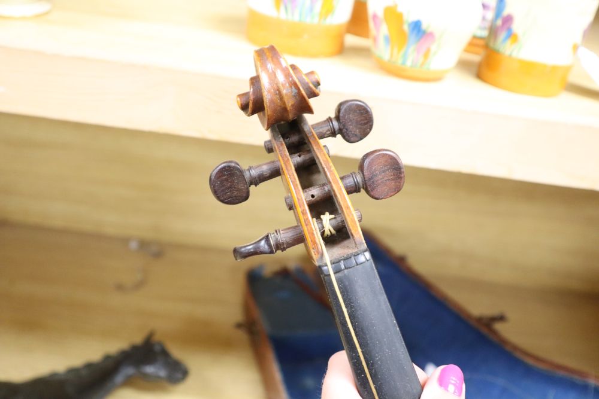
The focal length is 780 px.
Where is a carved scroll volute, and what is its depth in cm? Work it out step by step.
Pixel: (278, 89)
Edge pixels: (237, 96), (318, 89)
Span in pixels = sqrt((318 - 237)^2 + (96 - 89)^2) = 81 px
Actual span: about 4.0 cm
Distance from the camera = focal length * actual span / span in pixels = 780 * 4.0 / 81 = 38.5 cm
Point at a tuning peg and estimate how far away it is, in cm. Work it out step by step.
Pixel: (283, 239)
Edge pixels: (233, 255), (361, 214)
Span in pixels = sqrt((361 - 233)^2 + (255 - 214)^2) = 134 px
Actual span: about 6.9 cm
Distance from the camera = focal length * actual span / span in pixels = 780 * 6.9 / 134 = 40.2 cm
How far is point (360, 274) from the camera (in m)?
0.385
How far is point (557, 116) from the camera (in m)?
0.474
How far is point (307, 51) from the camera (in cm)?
50.7
